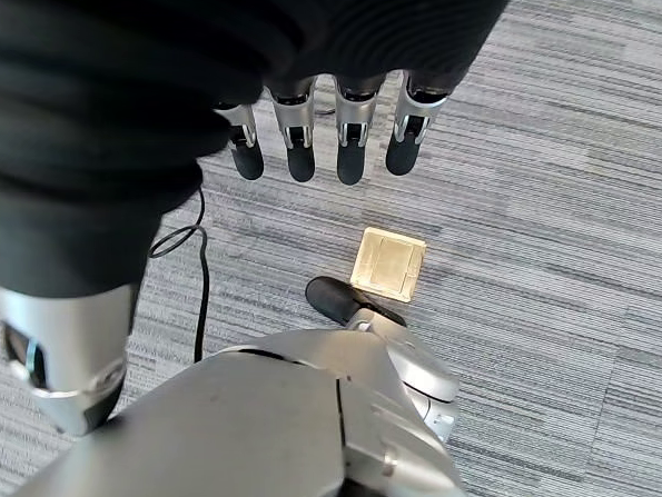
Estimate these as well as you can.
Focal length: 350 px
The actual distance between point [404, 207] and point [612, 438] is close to 546 millimeters.
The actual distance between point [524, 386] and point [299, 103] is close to 674 millimeters.
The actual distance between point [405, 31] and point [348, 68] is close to 16 millimeters.
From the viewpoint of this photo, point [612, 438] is 618 millimeters away.
